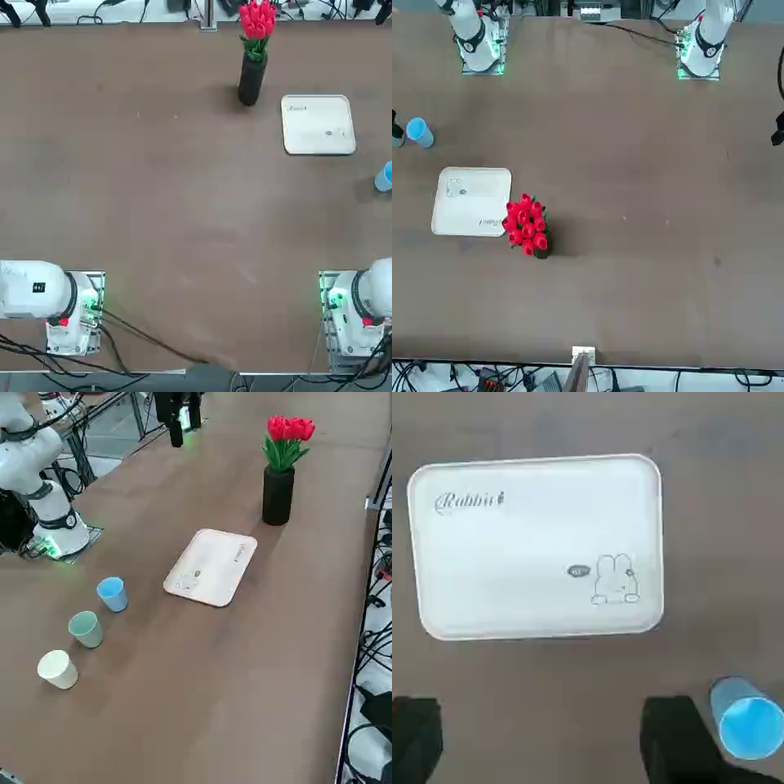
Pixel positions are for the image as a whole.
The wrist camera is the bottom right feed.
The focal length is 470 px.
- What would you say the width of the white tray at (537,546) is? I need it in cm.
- 31.1cm
